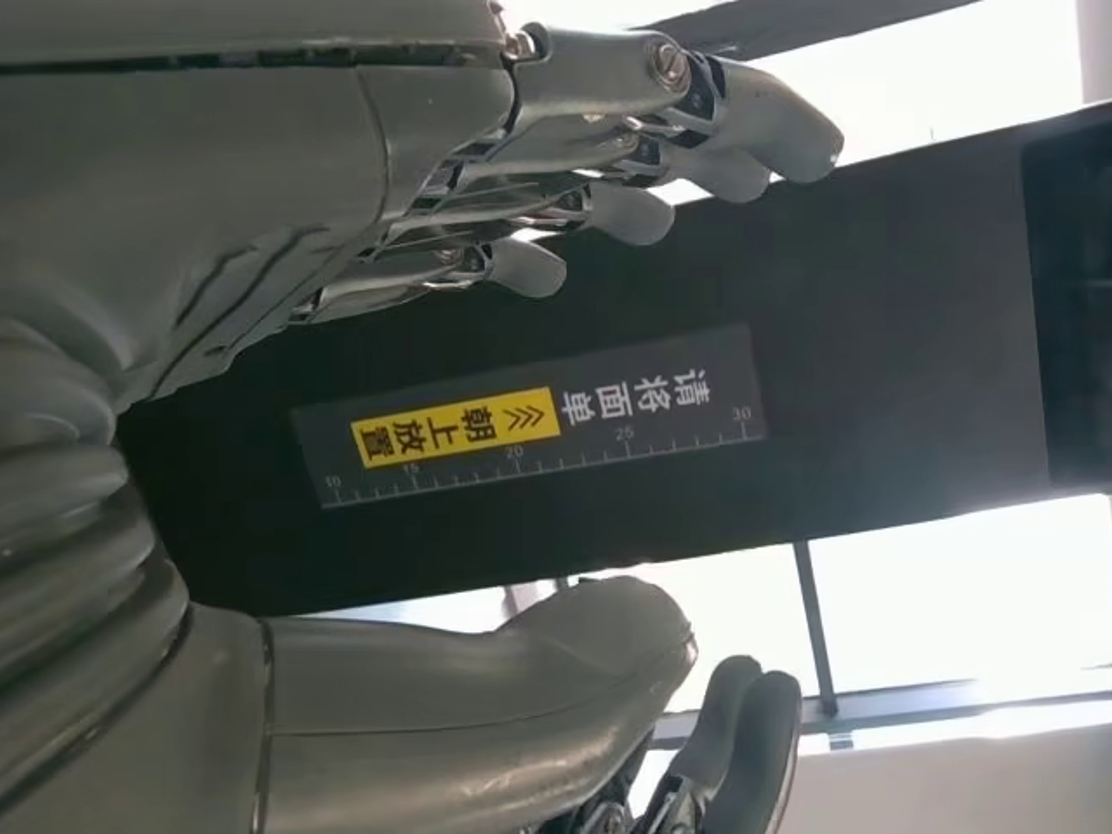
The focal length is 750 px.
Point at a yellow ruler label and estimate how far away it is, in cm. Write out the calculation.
Location: (537, 419)
Edges: (358, 447), (555, 410)
Span in the image = √((555 − 358)² + (447 − 410)²) = 200 px
True span ≈ 8.6 cm
Depth = focal length × true span ÷ span in the image = 750 × 8.6 ÷ 200 = 32.2 cm
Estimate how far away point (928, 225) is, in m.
0.257
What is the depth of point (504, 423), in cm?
30.2
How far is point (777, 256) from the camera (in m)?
0.268
